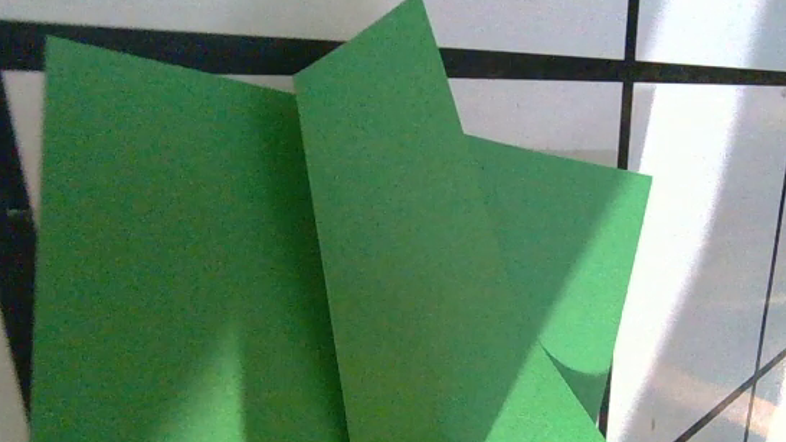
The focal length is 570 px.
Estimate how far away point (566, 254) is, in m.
0.102
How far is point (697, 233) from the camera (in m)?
0.143
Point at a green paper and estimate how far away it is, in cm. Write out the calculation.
Location: (189, 415)
Edge pixels: (36, 325), (330, 336)
Span in the image = sqrt((330 - 36)^2 + (336 - 325)^2) = 294 px
Actual span ≈ 3.2 cm
Depth = focal length * actual span / span in the image = 570 * 3.2 / 294 = 6.2 cm
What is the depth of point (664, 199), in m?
0.127
